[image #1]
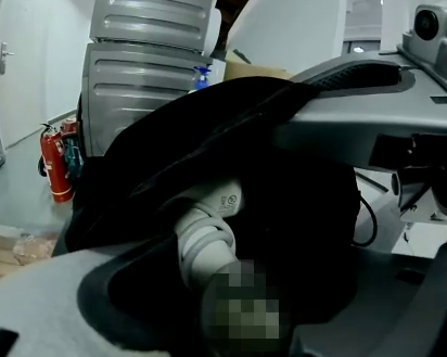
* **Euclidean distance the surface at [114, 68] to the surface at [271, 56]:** 53 in
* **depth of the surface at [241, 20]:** 58 in
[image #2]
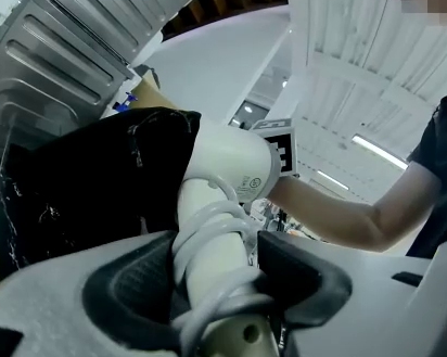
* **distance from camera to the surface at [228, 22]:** 55 in
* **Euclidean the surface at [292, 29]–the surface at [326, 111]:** 73 in
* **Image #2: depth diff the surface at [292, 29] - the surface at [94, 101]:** 28 in
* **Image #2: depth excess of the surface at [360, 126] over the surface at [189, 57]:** 32 in
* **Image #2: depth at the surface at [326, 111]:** 102 in
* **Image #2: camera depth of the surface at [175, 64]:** 61 in
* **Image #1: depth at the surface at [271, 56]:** 47 in
